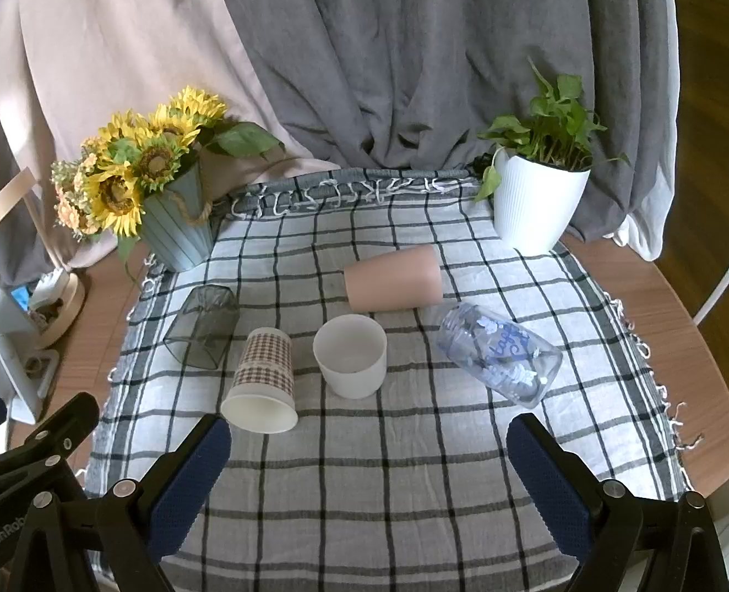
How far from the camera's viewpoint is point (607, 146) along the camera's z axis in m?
0.388

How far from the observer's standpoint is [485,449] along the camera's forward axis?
286 millimetres

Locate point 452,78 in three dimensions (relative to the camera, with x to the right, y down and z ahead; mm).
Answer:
(125, -316, 405)

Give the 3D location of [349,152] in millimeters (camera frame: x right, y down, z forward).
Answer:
(-26, -247, 545)

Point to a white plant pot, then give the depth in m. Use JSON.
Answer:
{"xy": [539, 200], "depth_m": 0.396}

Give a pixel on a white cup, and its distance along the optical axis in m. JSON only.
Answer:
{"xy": [352, 354], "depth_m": 0.301}

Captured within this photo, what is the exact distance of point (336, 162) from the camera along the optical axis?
1.997ft

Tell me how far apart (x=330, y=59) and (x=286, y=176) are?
24.6cm

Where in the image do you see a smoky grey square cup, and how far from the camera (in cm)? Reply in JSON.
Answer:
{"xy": [203, 327], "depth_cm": 41.3}

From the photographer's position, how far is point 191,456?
0.077 m

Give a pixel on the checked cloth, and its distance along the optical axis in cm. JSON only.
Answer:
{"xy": [363, 492], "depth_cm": 27.0}

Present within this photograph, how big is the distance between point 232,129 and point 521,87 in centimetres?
45.9

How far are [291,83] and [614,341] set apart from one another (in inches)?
23.27

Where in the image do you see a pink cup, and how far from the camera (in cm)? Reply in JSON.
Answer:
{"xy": [394, 279], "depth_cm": 37.3}

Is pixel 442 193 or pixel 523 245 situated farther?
pixel 442 193

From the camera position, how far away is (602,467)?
0.817ft

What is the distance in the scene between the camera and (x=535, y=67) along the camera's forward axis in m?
0.341

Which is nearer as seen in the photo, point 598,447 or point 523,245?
point 598,447

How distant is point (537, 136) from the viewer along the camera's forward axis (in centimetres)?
38.2

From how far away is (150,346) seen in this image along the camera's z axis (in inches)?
15.64

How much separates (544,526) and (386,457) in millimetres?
169

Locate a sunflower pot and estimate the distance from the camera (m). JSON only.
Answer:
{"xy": [164, 200], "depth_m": 0.391}

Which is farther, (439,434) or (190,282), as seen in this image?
(190,282)
